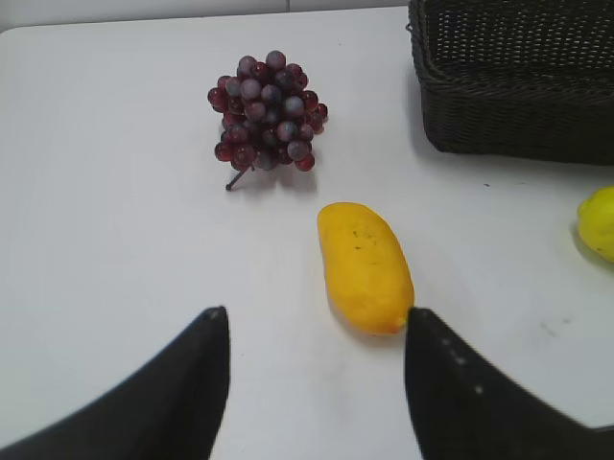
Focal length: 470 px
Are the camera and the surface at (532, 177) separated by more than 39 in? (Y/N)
N
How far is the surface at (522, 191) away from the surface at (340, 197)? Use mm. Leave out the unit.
164
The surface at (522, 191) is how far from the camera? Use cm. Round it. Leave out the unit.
43
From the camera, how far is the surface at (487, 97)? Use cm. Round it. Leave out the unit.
38
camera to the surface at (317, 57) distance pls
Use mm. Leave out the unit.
543
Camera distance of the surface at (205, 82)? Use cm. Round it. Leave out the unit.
51
